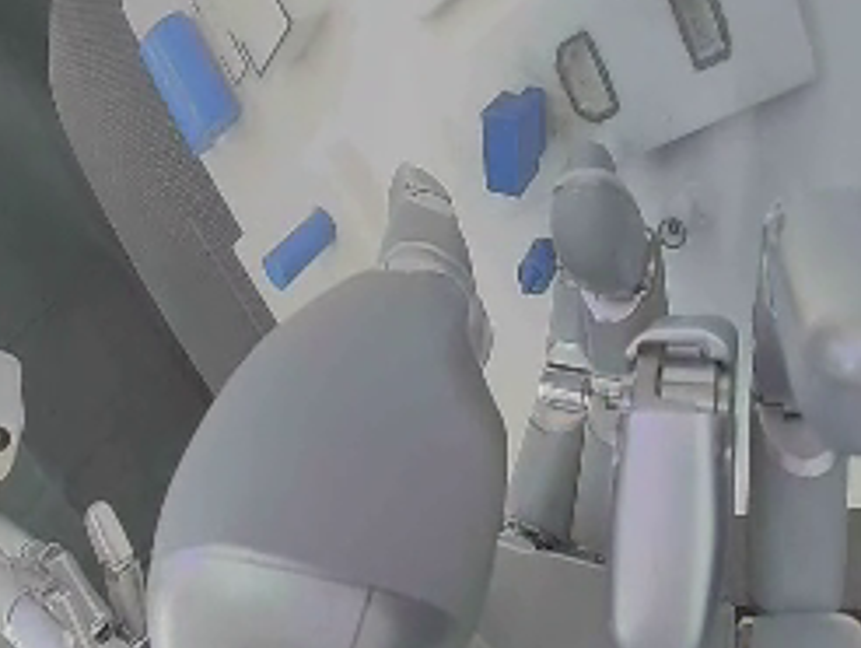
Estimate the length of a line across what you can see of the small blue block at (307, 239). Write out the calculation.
Physical size ≈ 3.9 cm
Opposite edges: (268, 279), (330, 217)
Size in the image = √((330 − 268)² + (279 − 217)²) = 88 px
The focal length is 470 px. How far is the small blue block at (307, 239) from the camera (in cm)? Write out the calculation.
Depth = focal length × physical size ÷ size in the image = 470 × 3.9 ÷ 88 = 20.8 cm
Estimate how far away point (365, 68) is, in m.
0.185
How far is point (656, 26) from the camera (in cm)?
11.9
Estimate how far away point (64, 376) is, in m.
0.784
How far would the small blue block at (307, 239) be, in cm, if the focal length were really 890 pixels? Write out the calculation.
Depth = focal length × physical size ÷ size in the image = 890 × 3.9 ÷ 88 = 39.4 cm
